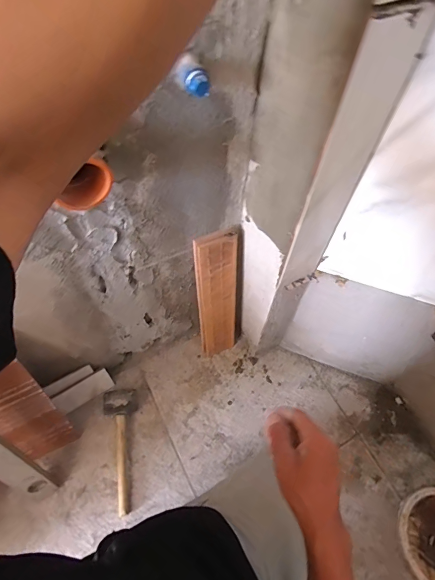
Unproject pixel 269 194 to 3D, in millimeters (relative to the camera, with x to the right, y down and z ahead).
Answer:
(77, -142, 529)

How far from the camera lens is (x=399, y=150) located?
0.407m

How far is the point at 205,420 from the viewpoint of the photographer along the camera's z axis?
842mm

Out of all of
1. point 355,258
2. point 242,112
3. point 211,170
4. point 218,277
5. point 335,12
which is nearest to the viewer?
point 335,12

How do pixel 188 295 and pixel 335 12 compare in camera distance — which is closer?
pixel 335 12

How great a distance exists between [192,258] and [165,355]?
1.167ft

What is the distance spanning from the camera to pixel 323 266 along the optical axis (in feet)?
2.007

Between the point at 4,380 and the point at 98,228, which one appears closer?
the point at 98,228

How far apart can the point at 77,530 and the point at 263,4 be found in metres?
0.927

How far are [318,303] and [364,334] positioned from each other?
0.140 metres

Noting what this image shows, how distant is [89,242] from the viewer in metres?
0.515

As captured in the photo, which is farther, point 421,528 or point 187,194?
point 421,528

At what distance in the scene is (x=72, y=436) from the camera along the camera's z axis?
80.3 cm

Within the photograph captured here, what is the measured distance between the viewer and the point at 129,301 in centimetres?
68.3

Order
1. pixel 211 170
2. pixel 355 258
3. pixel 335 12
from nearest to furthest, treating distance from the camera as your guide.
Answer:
pixel 335 12 → pixel 211 170 → pixel 355 258

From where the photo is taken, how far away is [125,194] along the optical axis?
0.473 m

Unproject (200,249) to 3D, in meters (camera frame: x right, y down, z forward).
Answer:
(-0.031, -0.072, 0.635)

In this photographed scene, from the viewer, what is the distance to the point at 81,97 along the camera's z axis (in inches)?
6.37

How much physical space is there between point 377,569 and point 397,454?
0.774 feet

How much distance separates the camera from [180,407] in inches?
33.39

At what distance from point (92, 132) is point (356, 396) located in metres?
0.905

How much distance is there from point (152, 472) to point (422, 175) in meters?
0.757

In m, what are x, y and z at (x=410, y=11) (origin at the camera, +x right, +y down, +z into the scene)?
(0.153, -0.222, 0.282)
